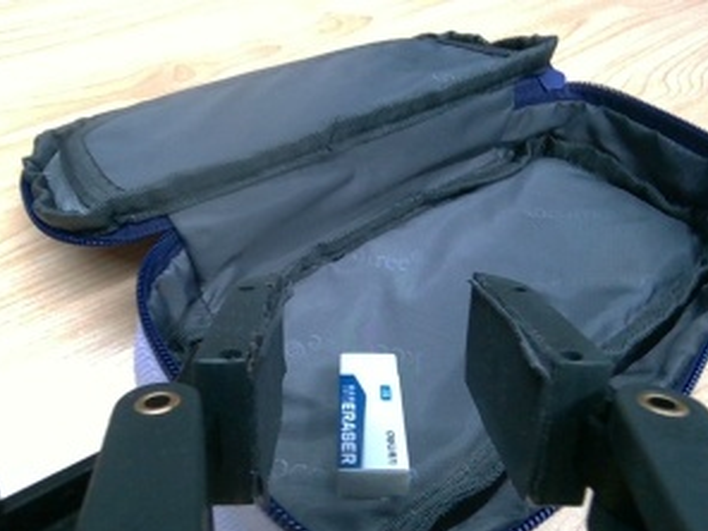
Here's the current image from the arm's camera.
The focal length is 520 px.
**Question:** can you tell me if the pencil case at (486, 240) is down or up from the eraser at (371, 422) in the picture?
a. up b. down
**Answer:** a

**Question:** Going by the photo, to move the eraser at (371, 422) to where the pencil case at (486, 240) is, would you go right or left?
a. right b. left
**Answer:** a

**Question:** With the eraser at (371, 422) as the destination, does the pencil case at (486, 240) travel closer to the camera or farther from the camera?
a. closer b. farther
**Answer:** a

